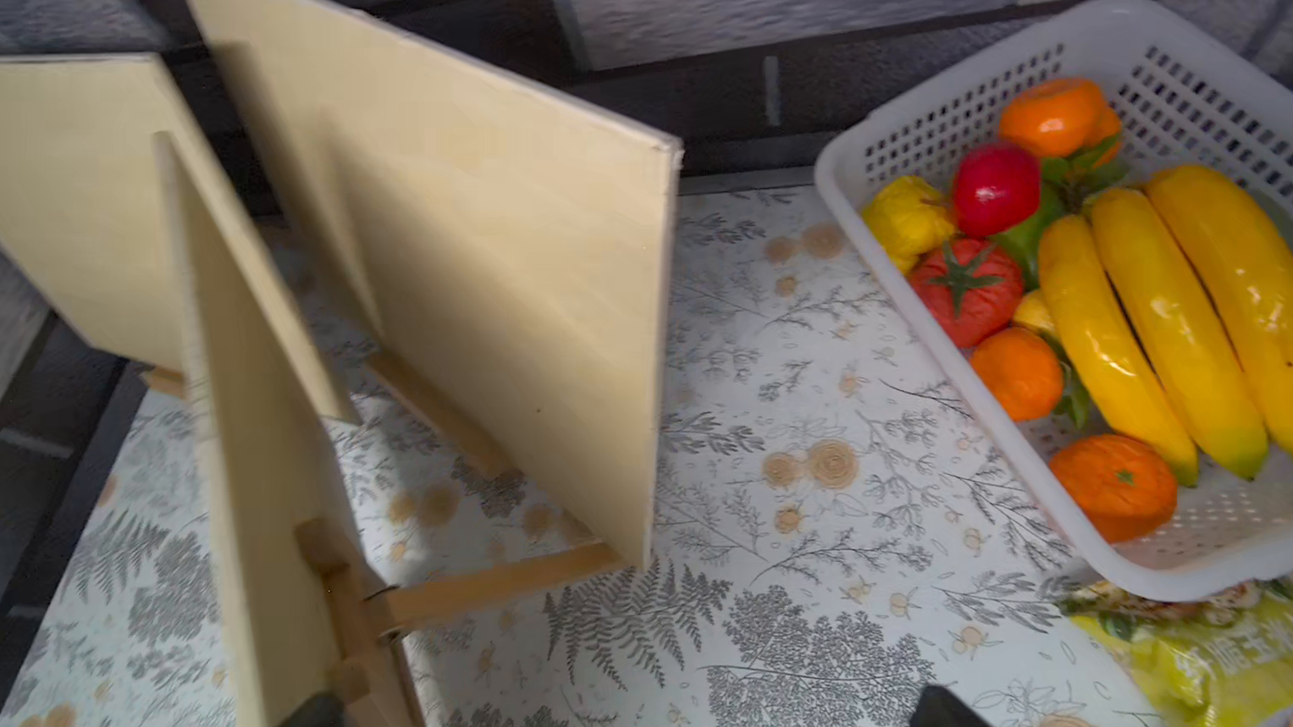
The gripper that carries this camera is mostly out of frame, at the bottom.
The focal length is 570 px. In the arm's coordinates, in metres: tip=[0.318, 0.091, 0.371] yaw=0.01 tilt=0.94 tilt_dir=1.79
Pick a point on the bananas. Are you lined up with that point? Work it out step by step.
Bananas: pixel (1173, 305)
Spot straight below the gripper: (759, 698)
Gap right in the picture ≈ 0.262 m
Gap up in the picture ≈ 0.196 m
Picture right, in the arm's axes = (cos(yaw), sin(yaw)) = (cos(0.01), sin(0.01)) = (1.000, 0.010)
Picture up, in the arm's axes = (-sin(yaw), cos(yaw)) = (-0.010, 1.000)
Move = gap right * picture right + gap up * picture up = 0.262 * (1.000, 0.010) + 0.196 * (-0.010, 1.000) = (0.260, 0.199) m
Target = tip + move = (0.318, 0.091) + (0.260, 0.199) = (0.578, 0.290) m
Length of the move = sqrt(0.260^2 + 0.199^2) = 0.327 m
Lined up (within 0.02 m)? 0.327 >= 0.02, so no
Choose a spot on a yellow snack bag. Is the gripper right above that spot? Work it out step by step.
Yellow snack bag: pixel (1279, 703)
Spot straight below the gripper: (759, 698)
Gap right in the picture ≈ 0.269 m
Gap up in the picture ≈ 0.001 m
Picture right, in the arm's axes = (cos(yaw), sin(yaw)) = (cos(0.01), sin(0.01)) = (1.000, 0.010)
Picture up, in the arm's axes = (-sin(yaw), cos(yaw)) = (-0.010, 1.000)
Move = gap right * picture right + gap up * picture up = 0.269 * (1.000, 0.010) + 0.001 * (-0.010, 1.000) = (0.269, 0.004) m
Target = tip + move = (0.318, 0.091) + (0.269, 0.004) = (0.587, 0.095) m
Length of the move = sqrt(0.269^2 + 0.004^2) = 0.269 m
Lined up (within 0.02 m)? 0.269 >= 0.02, so no
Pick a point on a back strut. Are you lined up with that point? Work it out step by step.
Back strut: pixel (497, 584)
Spot straight below the gripper: (759, 698)
Gap right in the picture ≈ -0.142 m
Gap up in the picture ≈ 0.056 m
Picture right, in the arm's axes = (cos(yaw), sin(yaw)) = (cos(0.01), sin(0.01)) = (1.000, 0.010)
Picture up, in the arm's axes = (-sin(yaw), cos(yaw)) = (-0.010, 1.000)
Move = gap right * picture right + gap up * picture up = -0.142 * (1.000, 0.010) + 0.056 * (-0.010, 1.000) = (-0.143, 0.055) m
Target = tip + move = (0.318, 0.091) + (-0.143, 0.055) = (0.175, 0.146) m
Length of the move = sqrt((-0.143)^2 + 0.055^2) = 0.153 m
Lined up (within 0.02 m)? 0.153 >= 0.02, so no
